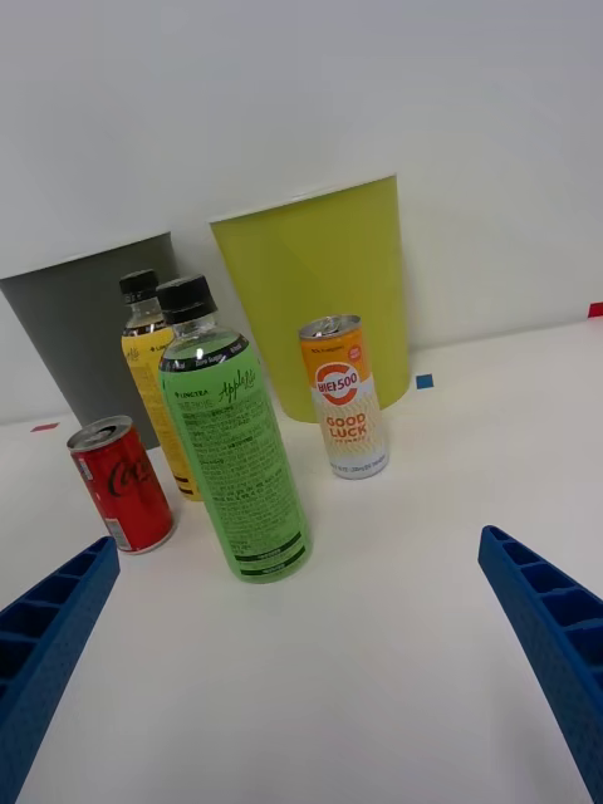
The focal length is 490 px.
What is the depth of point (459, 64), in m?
0.515
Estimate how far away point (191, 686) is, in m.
0.282
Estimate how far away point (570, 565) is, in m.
0.294
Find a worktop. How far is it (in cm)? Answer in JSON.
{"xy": [376, 679], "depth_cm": 26.0}
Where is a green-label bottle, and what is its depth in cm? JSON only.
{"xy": [236, 459], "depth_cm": 29.7}
